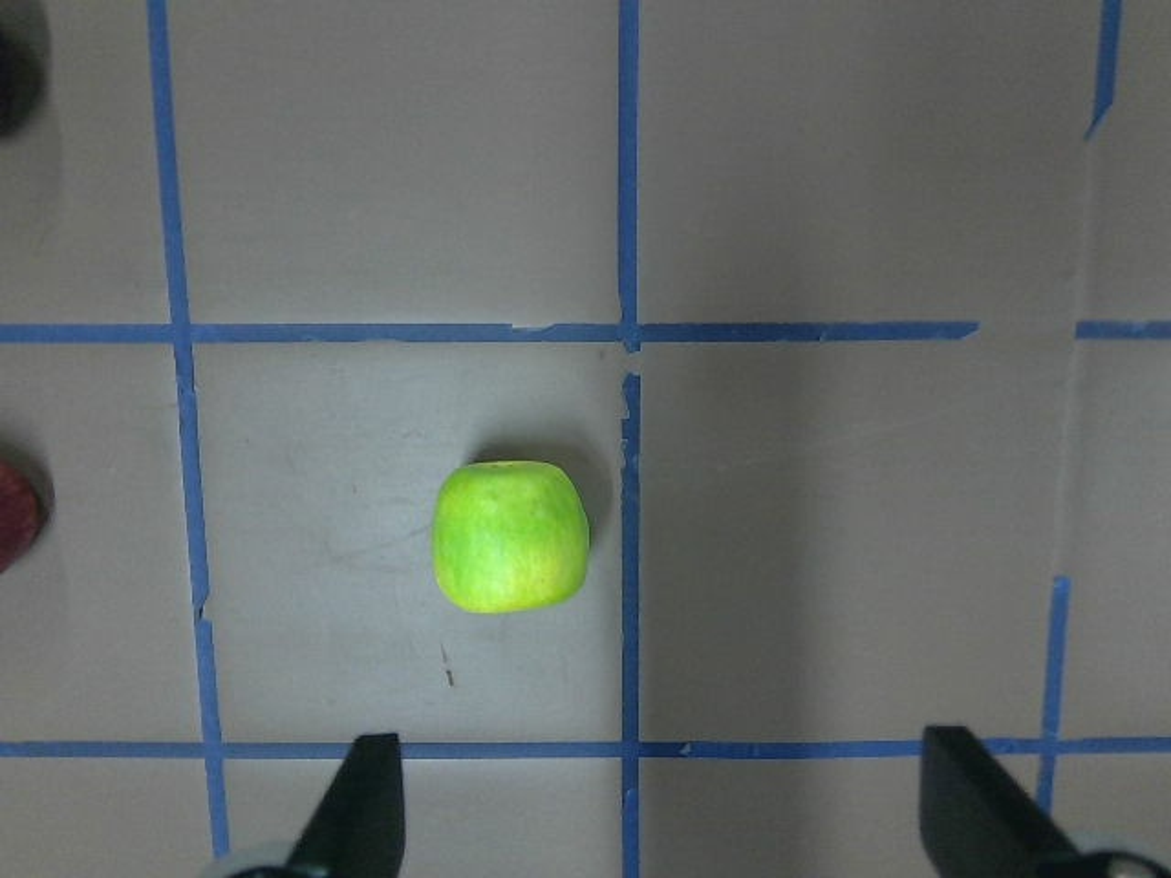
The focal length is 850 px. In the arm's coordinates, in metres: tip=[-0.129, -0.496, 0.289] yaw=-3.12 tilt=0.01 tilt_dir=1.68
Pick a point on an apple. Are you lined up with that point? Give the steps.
Apple: at (509, 531)
Spot straight below the gripper: (616, 476)
Offset right in the picture ≈ -0.052 m
Offset up in the picture ≈ -0.014 m
Picture right, in the arm's axes = (cos(yaw), sin(yaw)) = (cos(-3.12), sin(-3.12)) = (-1.000, -0.022)
Picture up, in the arm's axes = (-sin(yaw), cos(yaw)) = (0.022, -1.000)
Move = offset right · picture right + offset up · picture up = -0.052 · (-1.000, -0.022) + (-0.014) · (0.022, -1.000) = (0.052, 0.015) m
Target = tip + move = (-0.129, -0.496) + (0.052, 0.015) = (-0.077, -0.481) m
Length of the move = √(0.052² + 0.015²) = 0.054 m
Lined up (within 0.02 m)? 0.054 ≥ 0.02, so no
